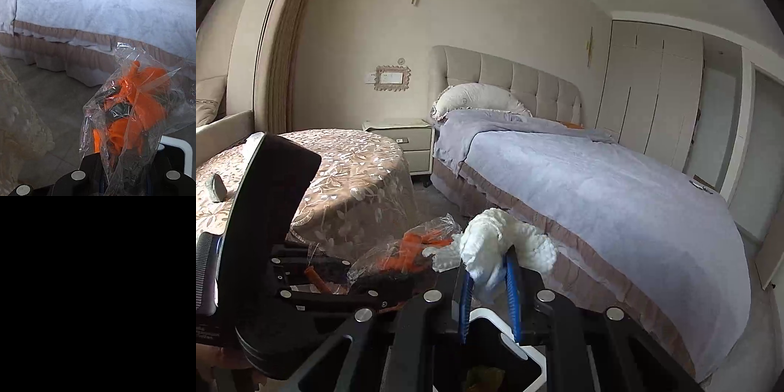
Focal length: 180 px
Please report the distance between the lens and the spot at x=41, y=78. 101.3 cm
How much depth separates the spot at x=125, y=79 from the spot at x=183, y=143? 27.4 cm
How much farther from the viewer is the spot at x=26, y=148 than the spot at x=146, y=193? 21.0 cm
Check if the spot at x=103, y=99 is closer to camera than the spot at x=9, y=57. Yes
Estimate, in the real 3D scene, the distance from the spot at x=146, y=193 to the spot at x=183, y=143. 35.9 cm
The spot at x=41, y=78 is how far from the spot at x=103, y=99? 97.1 cm
